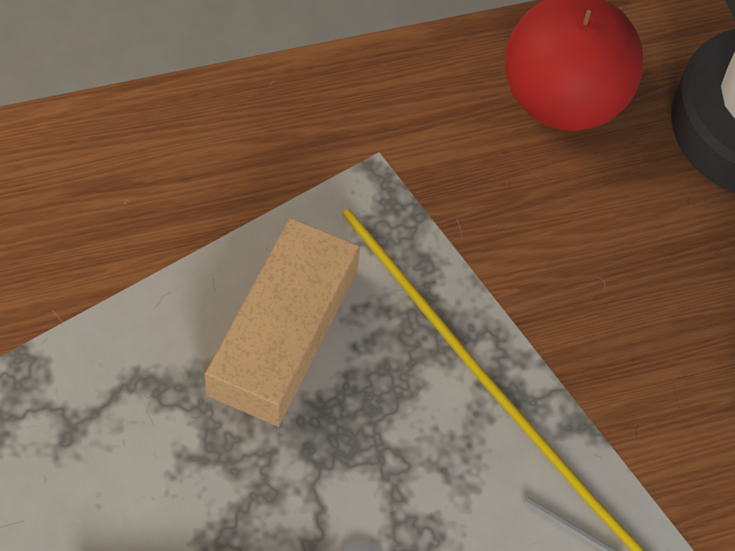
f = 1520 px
Query: How far is the box at (282, 322) from me, looking through this camera (centimeters)?
Result: roughly 81.1 cm
Query: What's the camera depth reading for the point at (649, 120) (centimeters)?
Result: roughly 92.4 cm
Query: What distance separates the point at (262, 404) from the camera (centimeters)?
Result: roughly 79.6 cm
Query: please estimate depth for the point at (542, 8)
Measure in centimeters.
Result: roughly 87.7 cm
Query: what is distance of the point at (190, 489) to the camera
Measure in centimeters.
Result: roughly 79.4 cm
